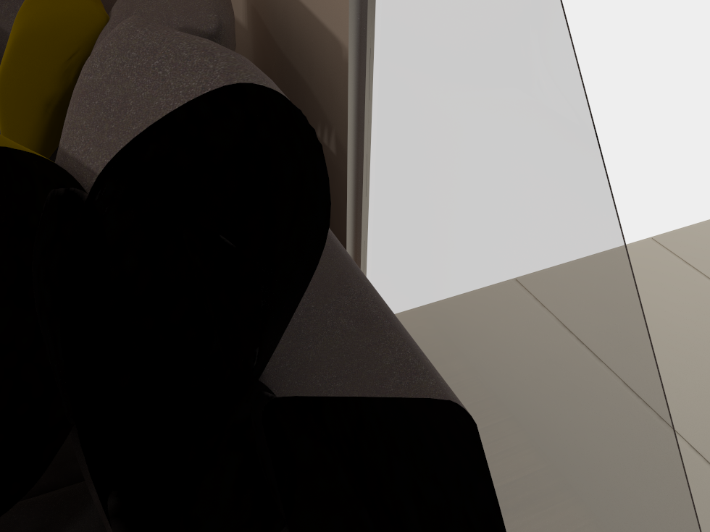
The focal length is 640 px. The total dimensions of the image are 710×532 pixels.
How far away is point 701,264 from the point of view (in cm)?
239

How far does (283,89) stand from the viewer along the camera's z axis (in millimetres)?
1939

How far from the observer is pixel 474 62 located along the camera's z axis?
1.08m

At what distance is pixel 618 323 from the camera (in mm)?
918

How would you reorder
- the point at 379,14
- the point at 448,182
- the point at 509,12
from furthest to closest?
the point at 379,14
the point at 448,182
the point at 509,12

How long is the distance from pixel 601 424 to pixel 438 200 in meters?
0.53

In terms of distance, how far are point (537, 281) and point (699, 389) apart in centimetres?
114

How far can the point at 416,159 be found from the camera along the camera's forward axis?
4.45 feet

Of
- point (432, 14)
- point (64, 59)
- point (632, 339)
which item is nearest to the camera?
point (632, 339)

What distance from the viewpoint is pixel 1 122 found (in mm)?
1654

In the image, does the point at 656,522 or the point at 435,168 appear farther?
the point at 435,168

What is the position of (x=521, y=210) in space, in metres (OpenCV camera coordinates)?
(0.27, -0.09, 1.06)

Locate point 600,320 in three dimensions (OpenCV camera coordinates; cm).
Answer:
(36, 8, 95)

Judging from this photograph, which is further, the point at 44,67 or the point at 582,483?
the point at 44,67

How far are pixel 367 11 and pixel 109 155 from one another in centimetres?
74

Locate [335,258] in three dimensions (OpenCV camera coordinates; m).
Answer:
(-0.03, -0.01, 1.12)

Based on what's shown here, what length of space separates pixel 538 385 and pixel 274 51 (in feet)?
4.27

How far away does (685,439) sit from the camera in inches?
68.9

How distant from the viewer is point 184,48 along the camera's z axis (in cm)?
96

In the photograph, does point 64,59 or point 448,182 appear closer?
point 448,182

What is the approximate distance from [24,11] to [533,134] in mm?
1427

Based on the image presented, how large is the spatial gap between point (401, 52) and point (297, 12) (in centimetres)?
50

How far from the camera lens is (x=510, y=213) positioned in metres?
1.09
